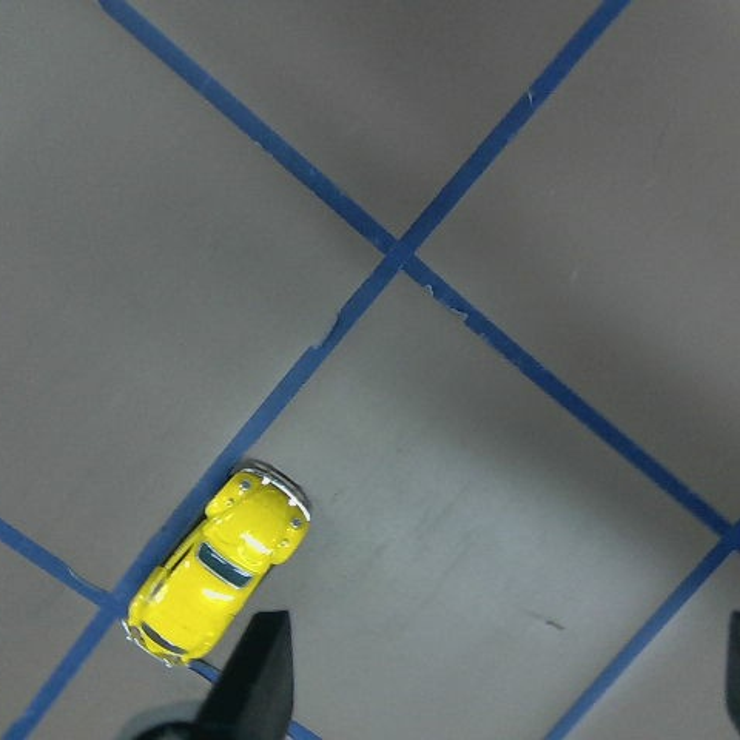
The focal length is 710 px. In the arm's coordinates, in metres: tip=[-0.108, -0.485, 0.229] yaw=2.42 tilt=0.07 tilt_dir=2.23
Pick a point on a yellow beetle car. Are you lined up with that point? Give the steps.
Yellow beetle car: pixel (252, 528)
Spot straight below the gripper: (449, 429)
Gap right in the image ≈ -0.100 m
Gap up in the image ≈ -0.040 m
Image right, in the arm's axes = (cos(yaw), sin(yaw)) = (cos(2.42), sin(2.42)) = (-0.751, 0.661)
Image up, in the arm's axes = (-sin(yaw), cos(yaw)) = (-0.661, -0.751)
Move = gap right × image right + gap up × image up = -0.100 × (-0.751, 0.661) + (-0.040) × (-0.661, -0.751) = (0.102, -0.036) m
Goal = tip + move = (-0.108, -0.485) + (0.102, -0.036) = (-0.006, -0.521) m
Distance to move = √(0.102² + (-0.036)²) = 0.108 m
Lined up (within 0.02 m)? 0.108 ≥ 0.02, so no
